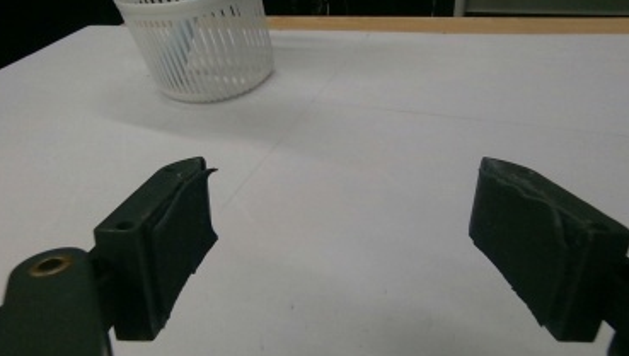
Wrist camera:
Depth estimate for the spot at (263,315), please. 17.8 centimeters.
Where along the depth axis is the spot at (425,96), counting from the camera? 29.7 centimeters.
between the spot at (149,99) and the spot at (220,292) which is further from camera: The spot at (149,99).
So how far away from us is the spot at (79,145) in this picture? 32.6 centimeters.
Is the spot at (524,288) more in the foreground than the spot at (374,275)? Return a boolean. True
